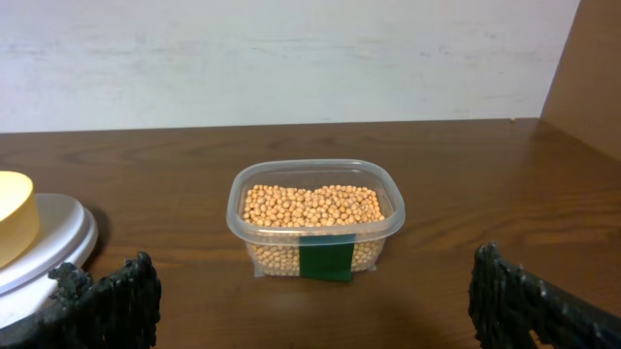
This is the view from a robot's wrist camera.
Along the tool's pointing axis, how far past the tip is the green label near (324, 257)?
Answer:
It's 0.147m.
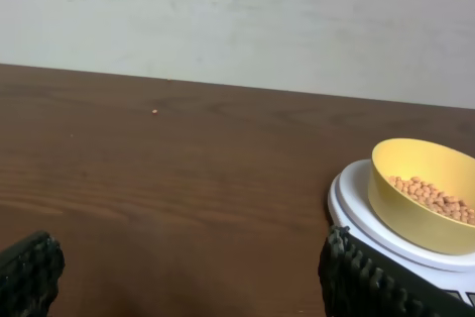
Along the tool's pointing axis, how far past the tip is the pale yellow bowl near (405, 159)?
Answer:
It's 0.221m.
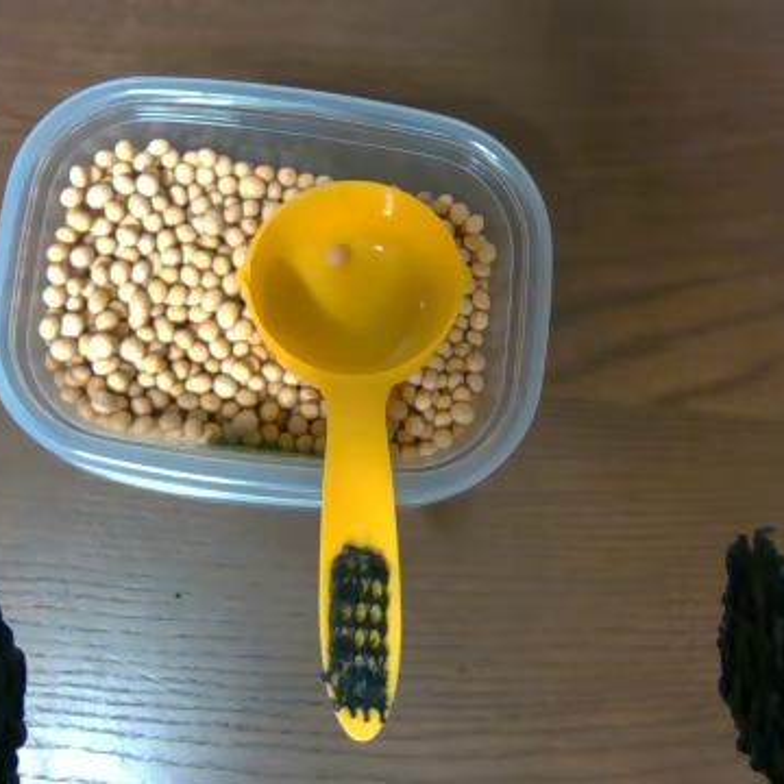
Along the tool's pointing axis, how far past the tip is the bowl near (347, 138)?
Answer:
It's 0.164m.
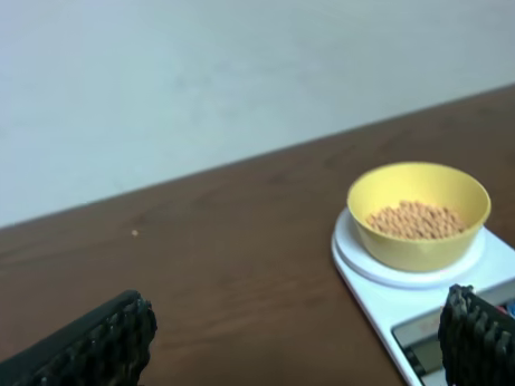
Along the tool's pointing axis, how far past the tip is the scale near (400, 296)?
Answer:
It's 0.160m.
